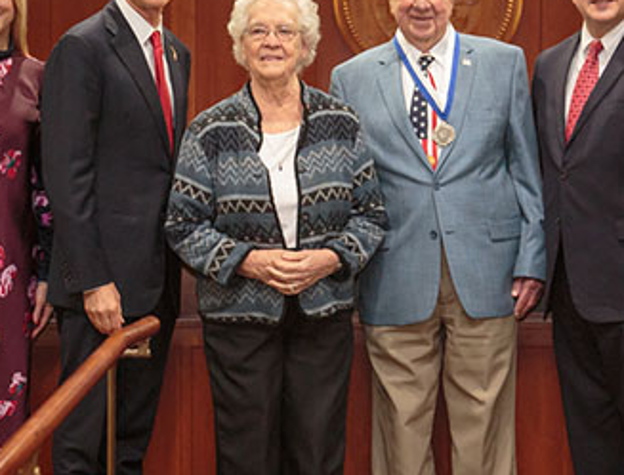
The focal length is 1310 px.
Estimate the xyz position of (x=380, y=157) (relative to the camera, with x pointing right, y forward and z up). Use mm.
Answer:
(182, 3478, 212)

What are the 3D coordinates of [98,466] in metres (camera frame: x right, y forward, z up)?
(-0.56, 3.49, -0.61)

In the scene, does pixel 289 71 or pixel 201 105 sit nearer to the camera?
pixel 289 71

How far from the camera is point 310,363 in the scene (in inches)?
134

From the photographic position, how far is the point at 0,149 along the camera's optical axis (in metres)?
3.44

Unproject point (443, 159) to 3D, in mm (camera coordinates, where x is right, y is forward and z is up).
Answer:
(344, 3425, 205)

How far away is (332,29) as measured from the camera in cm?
707

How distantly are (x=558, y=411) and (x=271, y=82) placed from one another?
4.14ft

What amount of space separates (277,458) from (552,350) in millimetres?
872

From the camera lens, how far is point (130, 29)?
3483 mm

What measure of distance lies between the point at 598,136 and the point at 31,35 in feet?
15.0

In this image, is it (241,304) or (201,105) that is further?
(201,105)

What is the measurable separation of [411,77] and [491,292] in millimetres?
611

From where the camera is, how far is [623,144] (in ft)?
10.9

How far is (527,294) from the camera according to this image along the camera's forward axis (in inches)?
135

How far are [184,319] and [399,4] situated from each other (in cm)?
109

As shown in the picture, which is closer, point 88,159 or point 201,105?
point 88,159

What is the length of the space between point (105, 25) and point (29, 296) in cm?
74

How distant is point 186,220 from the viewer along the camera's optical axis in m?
3.30

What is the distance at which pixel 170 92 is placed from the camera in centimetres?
354

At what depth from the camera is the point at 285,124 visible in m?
3.37
